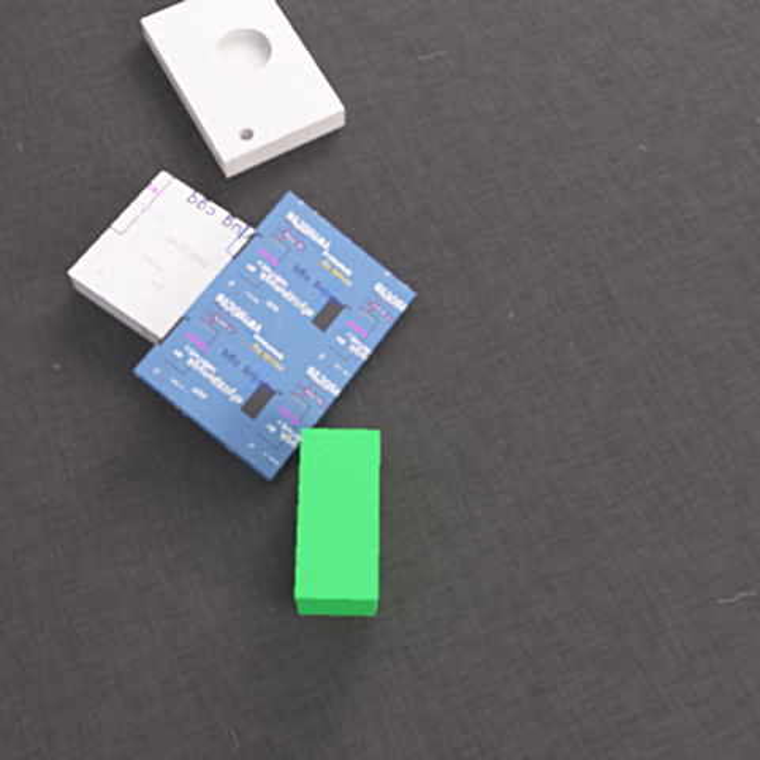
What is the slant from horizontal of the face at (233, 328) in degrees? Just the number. 16
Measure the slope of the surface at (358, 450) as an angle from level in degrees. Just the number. 0
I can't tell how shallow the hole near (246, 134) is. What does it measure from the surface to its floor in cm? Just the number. 0.5
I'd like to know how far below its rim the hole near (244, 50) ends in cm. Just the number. 0.6
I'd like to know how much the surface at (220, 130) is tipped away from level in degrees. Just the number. 0
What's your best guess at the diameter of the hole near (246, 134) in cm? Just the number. 0.8
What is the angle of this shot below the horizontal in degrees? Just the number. 68
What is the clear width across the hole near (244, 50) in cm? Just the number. 2.9
